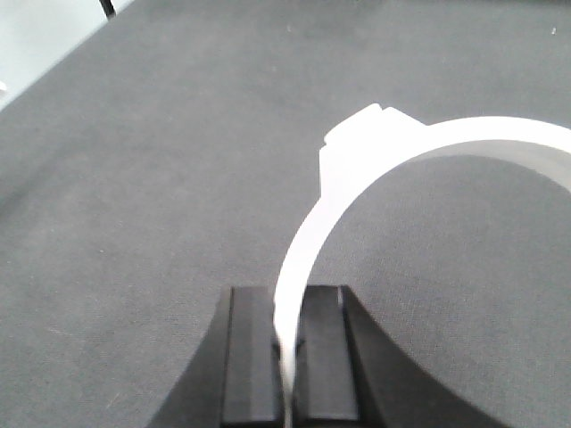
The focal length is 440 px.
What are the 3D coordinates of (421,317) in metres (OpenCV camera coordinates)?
(0.121, 0.105, 0.397)

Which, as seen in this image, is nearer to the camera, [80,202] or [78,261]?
[78,261]

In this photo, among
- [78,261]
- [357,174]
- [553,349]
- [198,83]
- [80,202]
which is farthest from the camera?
[198,83]

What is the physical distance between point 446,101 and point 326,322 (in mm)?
557

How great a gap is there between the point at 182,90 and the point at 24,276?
13.98 inches

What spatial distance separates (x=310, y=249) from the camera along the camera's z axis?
0.108 metres

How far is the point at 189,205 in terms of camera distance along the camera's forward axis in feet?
1.731

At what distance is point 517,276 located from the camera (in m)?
0.410

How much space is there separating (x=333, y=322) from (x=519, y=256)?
0.386 m

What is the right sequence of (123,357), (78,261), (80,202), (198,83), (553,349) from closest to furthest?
1. (553,349)
2. (123,357)
3. (78,261)
4. (80,202)
5. (198,83)

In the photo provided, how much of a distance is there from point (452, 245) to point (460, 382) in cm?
13.4

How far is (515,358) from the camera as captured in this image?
362 millimetres

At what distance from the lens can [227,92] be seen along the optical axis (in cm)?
67.8

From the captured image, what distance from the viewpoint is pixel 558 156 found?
0.116 meters

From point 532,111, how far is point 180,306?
47.7 cm

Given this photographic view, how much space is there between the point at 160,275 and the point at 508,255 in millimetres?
347

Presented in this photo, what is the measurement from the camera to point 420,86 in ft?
2.038

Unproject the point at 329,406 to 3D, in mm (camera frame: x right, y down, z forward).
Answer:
(8, 37, 81)

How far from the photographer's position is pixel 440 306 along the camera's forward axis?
0.402m

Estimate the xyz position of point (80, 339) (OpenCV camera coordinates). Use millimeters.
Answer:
(-197, 134, 428)

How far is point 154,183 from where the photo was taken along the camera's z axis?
562 mm

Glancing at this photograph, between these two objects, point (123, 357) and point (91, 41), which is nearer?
point (123, 357)

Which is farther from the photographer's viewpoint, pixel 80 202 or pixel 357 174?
pixel 80 202
